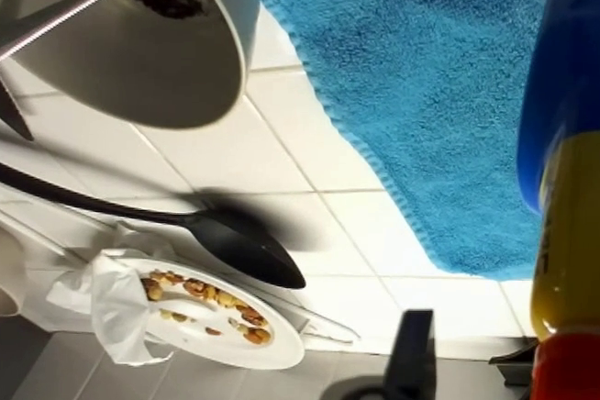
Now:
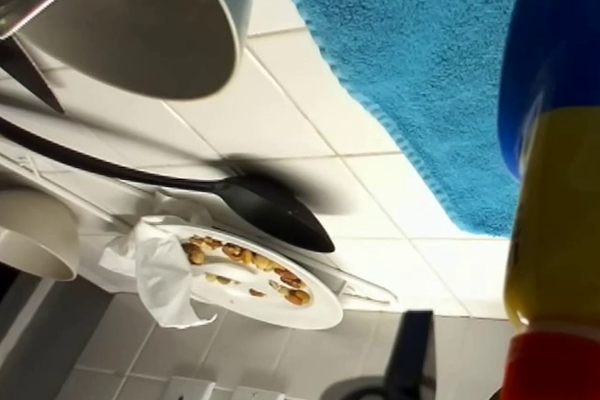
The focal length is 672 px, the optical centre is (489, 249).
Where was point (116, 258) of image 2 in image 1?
[66, 292]
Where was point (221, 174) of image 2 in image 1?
[191, 208]
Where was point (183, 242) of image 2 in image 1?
[142, 277]
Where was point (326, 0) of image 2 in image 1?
[326, 43]
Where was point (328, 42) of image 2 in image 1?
[325, 83]
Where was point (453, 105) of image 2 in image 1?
[441, 146]
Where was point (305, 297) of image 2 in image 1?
[266, 336]
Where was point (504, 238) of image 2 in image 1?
[481, 276]
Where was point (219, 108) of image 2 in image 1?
[198, 142]
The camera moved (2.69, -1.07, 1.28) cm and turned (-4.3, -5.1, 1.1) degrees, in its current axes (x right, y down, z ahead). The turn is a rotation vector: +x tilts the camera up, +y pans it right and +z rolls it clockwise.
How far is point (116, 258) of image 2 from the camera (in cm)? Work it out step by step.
Same point in image 1: (66, 292)
Lens distortion: small
Corrected for the turn = (66, 292) rotated by (4.3, 5.1, -1.1) degrees = (147, 248)
Disparity in x = 147 - 116 = 31 px
Pixels from centre = 147 - 489 = -342 px
Depth = (focal length * move right - pixels from centre * move ahead) / disparity = (672 * 2.69 - (-342) * 1.28) / 31 = (1807.68 - (-437.76)) / 31 = 2245.44 / 31 = 72.4 cm
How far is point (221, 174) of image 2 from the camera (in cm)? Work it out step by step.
Same point in image 1: (191, 208)
Lens distortion: small
Corrected for the turn = (191, 208) rotated by (4.3, 5.1, -1.1) degrees = (257, 164)
Disparity in x = 257 - 221 = 36 px
Pixels from centre = 257 - 489 = -232 px
Depth = (focal length * move right - pixels from centre * move ahead) / disparity = (672 * 2.69 - (-232) * 1.28) / 36 = (1807.68 - (-296.96)) / 36 = 2104.64 / 36 = 58.5 cm
